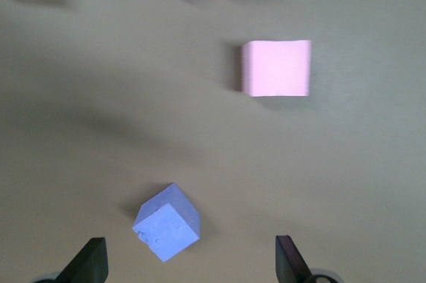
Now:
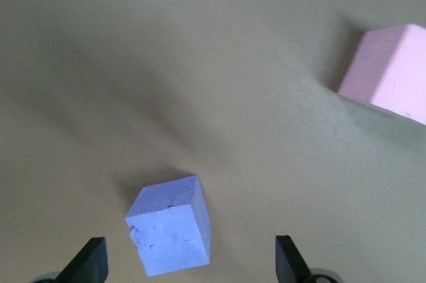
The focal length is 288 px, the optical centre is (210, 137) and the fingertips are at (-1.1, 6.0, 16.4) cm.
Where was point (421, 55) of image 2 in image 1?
[267, 56]
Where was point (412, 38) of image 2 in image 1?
[257, 48]
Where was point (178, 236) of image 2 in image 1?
[171, 227]
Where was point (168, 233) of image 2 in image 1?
[163, 227]
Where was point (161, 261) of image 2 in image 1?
[167, 249]
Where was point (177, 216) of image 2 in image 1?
[164, 214]
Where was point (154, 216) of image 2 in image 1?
[149, 220]
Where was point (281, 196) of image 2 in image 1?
[239, 175]
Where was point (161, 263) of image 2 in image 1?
[167, 250]
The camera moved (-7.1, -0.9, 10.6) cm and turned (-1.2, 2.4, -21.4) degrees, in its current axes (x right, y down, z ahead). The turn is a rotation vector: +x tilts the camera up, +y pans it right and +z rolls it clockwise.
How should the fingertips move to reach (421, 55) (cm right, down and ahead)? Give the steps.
In image 1: (267, 56)
Lens distortion: small
Corrected for the turn = (267, 56) rotated by (1.2, -2.4, 21.4) degrees = (282, 75)
Shift in x = 282 - 421 = -139 px
Pixels from centre = 282 - 210 = 72 px
Depth = (focal length × move right - pixels from centre × move ahead) / shift = (288 × (-7.1) - 72 × 10.6) / (-139) = (-2044.8 - 763.2) / (-139) = -2808 / (-139) = 20.2 cm
Right of the camera ≈ 15.0 cm
Down from the camera ≈ -5.8 cm
From the fingertips = (right, down, depth) - fingertips = (15.0, -5.8, 20.2) - (-1.1, 6.0, 16.4) = (16.1, -11.8, 3.8) cm
Would closing now pinch that exact spot? no
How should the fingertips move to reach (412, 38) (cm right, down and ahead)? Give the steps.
In image 1: (257, 48)
Lens distortion: small
Corrected for the turn = (257, 48) rotated by (1.2, -2.4, 21.4) degrees = (275, 63)
Shift in x = 275 - 412 = -137 px
Pixels from centre = 275 - 210 = 65 px
Depth = (focal length × move right - pixels from centre × move ahead) / shift = (288 × (-7.1) - 65 × 10.6) / (-137) = (-2044.8 - 689) / (-137) = -2733.8 / (-137) = 20.0 cm
Right of the camera ≈ 14.2 cm
Down from the camera ≈ -7.0 cm
From the fingertips = (right, down, depth) - fingertips = (14.2, -7.0, 20.0) - (-1.1, 6.0, 16.4) = (15.3, -13.0, 3.6) cm
Would closing now pinch that exact spot? no
